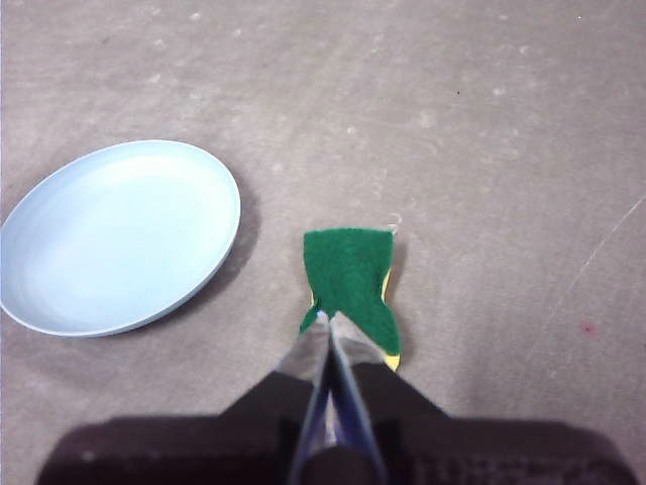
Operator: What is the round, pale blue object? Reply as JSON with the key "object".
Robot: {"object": "plate"}
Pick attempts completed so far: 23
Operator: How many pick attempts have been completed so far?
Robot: 23 pick attempts
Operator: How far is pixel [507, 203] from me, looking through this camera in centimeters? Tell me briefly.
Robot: 38.3 centimeters from the camera.
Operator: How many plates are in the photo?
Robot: One
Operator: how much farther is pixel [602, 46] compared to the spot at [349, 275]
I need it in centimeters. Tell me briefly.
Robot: The gap is 19.0 centimeters.
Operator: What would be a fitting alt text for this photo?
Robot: A robot gripper reaches toward a green and yellow sponge beside a pale blue plate on a grey-brown surface.
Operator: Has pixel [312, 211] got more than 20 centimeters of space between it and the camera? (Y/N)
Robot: Y
